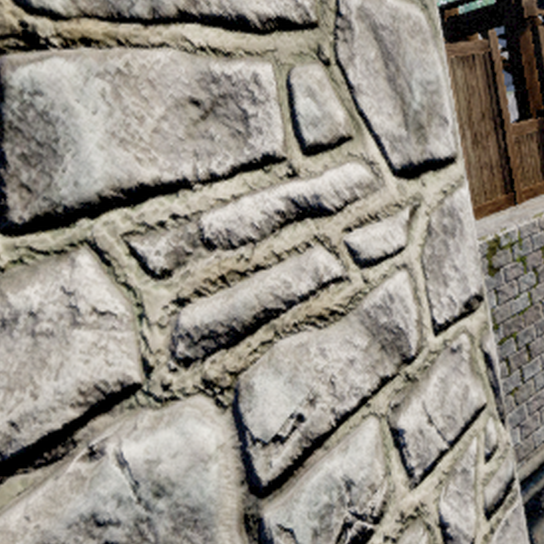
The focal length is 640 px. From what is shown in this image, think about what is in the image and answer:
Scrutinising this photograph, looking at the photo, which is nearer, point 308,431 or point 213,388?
point 213,388

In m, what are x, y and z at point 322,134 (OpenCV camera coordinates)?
(0.17, -0.45, 1.99)

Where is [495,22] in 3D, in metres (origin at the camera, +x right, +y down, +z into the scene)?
(3.44, -3.83, 8.98)

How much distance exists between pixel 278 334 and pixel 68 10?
3.29 feet

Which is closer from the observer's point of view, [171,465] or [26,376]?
[26,376]

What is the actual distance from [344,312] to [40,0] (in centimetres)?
127

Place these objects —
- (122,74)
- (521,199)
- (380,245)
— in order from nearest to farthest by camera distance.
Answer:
(122,74) → (380,245) → (521,199)

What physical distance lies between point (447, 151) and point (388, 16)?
2.16 feet

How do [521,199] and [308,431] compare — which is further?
[521,199]

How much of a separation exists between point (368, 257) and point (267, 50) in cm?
79

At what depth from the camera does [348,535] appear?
2.09 m

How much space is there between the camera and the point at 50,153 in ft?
4.35

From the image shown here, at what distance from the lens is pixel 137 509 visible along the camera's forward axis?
1.52 meters

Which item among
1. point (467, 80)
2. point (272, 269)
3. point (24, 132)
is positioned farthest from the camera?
point (467, 80)

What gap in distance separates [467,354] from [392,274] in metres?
0.68

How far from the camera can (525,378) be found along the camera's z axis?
6.99m

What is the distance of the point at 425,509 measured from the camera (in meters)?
2.45

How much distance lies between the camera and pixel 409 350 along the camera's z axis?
2377 mm

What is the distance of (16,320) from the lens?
1298mm

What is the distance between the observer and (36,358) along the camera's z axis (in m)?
1.33

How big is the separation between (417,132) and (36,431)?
1.73 meters

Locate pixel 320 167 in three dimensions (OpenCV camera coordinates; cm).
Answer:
(16, -34, 198)

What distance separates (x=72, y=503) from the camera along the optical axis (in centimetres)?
141
